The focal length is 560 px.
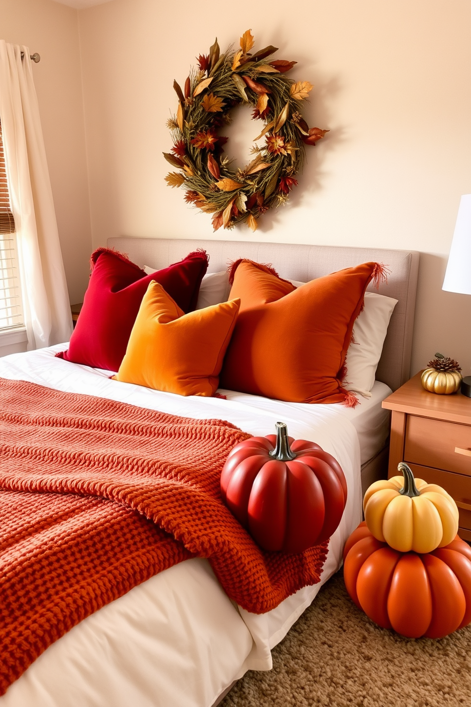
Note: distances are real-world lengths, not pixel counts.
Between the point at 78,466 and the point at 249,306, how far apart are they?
3.45ft

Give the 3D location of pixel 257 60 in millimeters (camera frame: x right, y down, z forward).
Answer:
(102, -1360, 2607)

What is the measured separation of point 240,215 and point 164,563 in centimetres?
200

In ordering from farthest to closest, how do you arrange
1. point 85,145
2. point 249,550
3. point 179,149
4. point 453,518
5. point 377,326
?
point 85,145
point 179,149
point 377,326
point 453,518
point 249,550

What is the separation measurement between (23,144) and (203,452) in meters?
2.22

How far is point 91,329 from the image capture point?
8.20ft

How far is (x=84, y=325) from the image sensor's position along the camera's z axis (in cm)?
254

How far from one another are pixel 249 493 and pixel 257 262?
5.24ft

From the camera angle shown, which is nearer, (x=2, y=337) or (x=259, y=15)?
(x=259, y=15)

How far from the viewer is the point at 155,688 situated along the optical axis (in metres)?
1.06

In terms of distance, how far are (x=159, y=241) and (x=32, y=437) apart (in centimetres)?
170

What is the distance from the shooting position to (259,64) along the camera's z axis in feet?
8.39

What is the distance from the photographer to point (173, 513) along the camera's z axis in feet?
3.87

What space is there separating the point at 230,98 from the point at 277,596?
2269 millimetres

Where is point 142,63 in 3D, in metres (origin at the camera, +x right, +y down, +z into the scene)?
(-0.52, -1.60, 3.11)

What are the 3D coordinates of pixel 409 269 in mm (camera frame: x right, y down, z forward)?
(704, -340, 2281)

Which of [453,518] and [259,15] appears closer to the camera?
[453,518]

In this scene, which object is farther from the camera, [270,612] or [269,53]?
[269,53]

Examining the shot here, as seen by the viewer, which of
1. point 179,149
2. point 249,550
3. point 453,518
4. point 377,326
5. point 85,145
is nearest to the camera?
point 249,550

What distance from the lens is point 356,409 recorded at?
80.0 inches

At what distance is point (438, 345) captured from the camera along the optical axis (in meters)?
2.38

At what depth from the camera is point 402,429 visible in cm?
201

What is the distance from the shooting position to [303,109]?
255 centimetres
